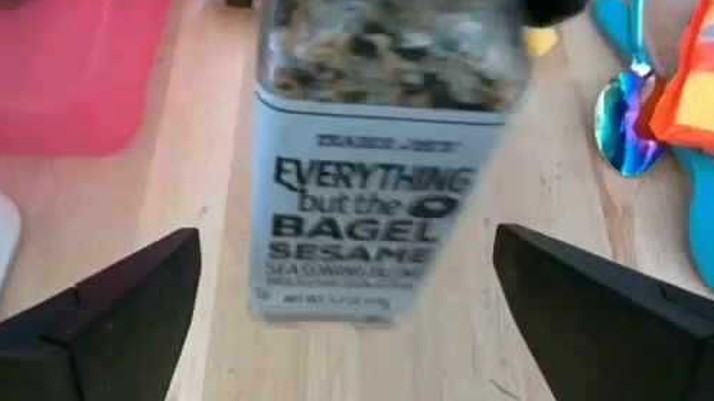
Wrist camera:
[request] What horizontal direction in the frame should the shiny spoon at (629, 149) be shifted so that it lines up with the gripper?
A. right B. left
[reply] B.
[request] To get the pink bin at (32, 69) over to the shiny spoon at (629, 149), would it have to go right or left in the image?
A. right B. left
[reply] A.
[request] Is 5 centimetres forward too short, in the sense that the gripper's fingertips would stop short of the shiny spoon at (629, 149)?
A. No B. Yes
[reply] B.
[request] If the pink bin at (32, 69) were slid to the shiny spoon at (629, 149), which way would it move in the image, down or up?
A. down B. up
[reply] A.
